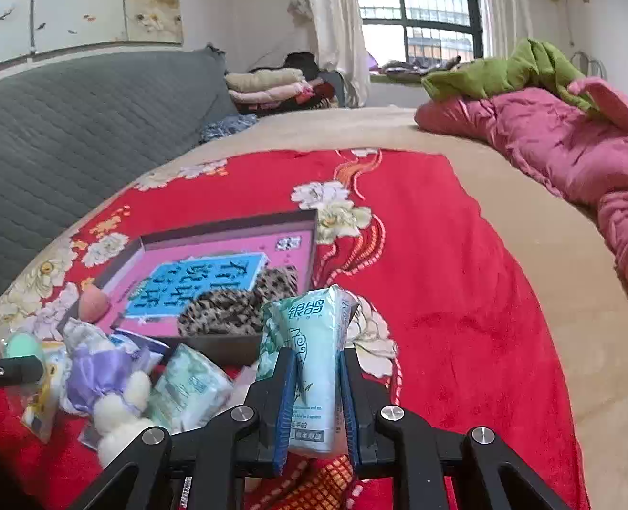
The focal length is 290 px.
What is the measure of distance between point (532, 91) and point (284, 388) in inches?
41.35

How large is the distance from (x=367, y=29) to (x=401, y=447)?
12.579ft

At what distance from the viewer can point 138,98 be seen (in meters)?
0.925

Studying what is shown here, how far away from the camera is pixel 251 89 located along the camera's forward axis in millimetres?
1709

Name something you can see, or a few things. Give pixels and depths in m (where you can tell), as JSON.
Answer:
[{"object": "grey quilted headboard", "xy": [62, 120]}, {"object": "purple bow", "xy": [102, 380], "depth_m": 0.145}, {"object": "red floral blanket", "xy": [444, 287], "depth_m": 0.273}, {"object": "pale green tissue pack", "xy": [318, 359], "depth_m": 0.112}, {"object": "pink quilt", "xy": [612, 173]}]

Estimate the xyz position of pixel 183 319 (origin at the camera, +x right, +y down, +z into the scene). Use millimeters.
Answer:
(-112, 54, 231)

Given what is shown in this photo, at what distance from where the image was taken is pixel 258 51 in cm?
226.7

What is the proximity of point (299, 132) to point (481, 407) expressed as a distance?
1.102 meters

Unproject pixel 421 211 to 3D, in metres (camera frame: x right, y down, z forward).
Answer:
(0.156, -0.066, 0.407)

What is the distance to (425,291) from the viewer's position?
0.274 m

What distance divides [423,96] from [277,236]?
2.756 m

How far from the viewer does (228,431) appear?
0.205 feet

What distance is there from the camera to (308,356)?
11.4 cm

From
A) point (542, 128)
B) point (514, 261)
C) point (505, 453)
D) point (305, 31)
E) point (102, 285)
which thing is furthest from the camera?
point (305, 31)

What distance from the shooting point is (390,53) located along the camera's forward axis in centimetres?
280.3

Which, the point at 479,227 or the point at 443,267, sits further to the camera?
the point at 479,227

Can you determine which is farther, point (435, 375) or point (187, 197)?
point (187, 197)

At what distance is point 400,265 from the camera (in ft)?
1.023
